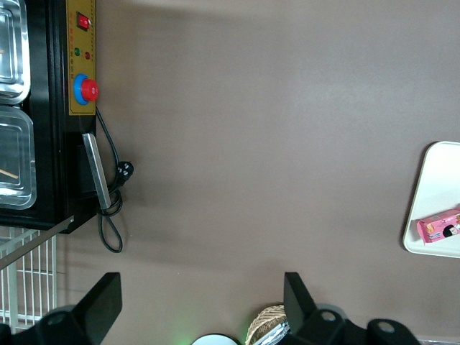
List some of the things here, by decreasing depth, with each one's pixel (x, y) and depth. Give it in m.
- white wire rack: [29, 284], 0.687 m
- woven wicker basket: [270, 317], 0.644 m
- white plastic tray: [438, 190], 0.596 m
- pink snack package: [446, 223], 0.581 m
- clear plastic container: [18, 184], 0.485 m

